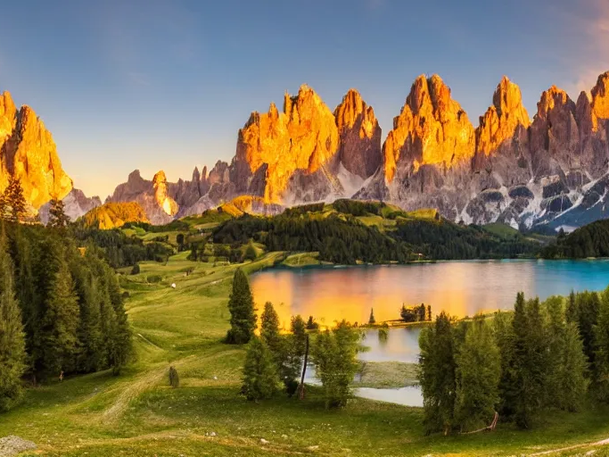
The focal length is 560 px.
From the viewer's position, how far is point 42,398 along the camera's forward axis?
5347 centimetres

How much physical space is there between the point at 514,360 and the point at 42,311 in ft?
178

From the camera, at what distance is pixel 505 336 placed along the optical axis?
149ft

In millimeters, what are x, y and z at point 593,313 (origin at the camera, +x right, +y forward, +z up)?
(26397, 54007, -7839)

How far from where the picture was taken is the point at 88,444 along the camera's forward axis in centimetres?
3221

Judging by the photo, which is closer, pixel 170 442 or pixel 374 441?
pixel 170 442

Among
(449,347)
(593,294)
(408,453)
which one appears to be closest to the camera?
(408,453)

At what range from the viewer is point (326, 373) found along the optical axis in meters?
50.9

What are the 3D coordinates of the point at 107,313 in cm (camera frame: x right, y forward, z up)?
(-2421, 6669, -1047)

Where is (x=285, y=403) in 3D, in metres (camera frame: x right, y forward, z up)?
(-1.82, 52.52, -16.47)

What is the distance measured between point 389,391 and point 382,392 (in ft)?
3.24

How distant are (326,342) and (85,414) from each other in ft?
72.3

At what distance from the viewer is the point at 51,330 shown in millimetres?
63838

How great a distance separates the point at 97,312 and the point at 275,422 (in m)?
31.2

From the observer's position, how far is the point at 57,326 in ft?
204

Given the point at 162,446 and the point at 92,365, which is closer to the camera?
the point at 162,446

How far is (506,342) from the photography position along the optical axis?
45.2 metres

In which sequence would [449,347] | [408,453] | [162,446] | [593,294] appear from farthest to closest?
[593,294]
[449,347]
[408,453]
[162,446]

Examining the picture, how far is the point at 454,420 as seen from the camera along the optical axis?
4185cm

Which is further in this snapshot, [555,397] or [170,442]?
[555,397]

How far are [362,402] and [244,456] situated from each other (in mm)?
26061

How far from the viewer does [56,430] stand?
125ft

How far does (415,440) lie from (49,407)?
32.1 meters
